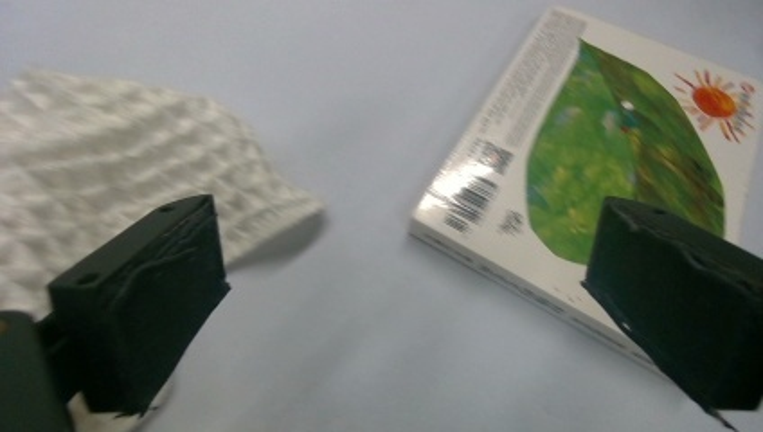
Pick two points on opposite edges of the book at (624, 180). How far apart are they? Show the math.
True span ≈ 12.8 cm
Opposite edges: (485, 103), (735, 242)
Apparent span = √((735 - 485)² + (242 - 103)²) = 286 px
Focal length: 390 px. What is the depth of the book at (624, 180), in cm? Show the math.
Depth = focal length × true span / apparent span = 390 × 12.8 / 286 = 17.5 cm
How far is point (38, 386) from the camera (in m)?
0.050
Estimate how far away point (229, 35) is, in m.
0.238
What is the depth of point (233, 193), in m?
0.168
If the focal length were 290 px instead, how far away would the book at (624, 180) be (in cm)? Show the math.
Depth = focal length × true span / apparent span = 290 × 12.8 / 286 = 13.0 cm
